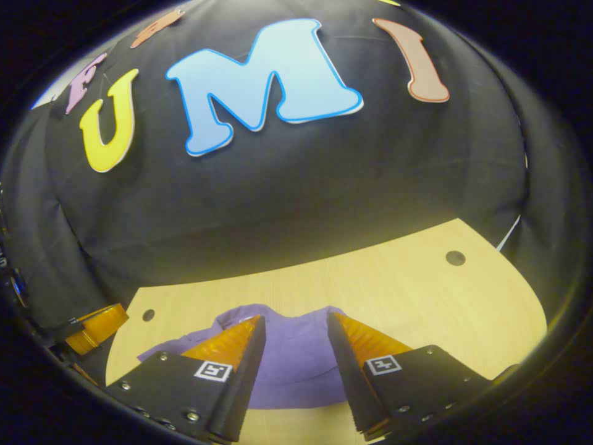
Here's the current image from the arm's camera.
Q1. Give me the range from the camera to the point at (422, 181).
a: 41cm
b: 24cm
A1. a: 41cm

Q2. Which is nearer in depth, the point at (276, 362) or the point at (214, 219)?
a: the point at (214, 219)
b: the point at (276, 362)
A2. b: the point at (276, 362)

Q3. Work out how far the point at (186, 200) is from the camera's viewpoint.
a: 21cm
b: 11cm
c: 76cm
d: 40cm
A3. d: 40cm

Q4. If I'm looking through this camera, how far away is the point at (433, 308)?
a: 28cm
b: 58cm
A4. a: 28cm

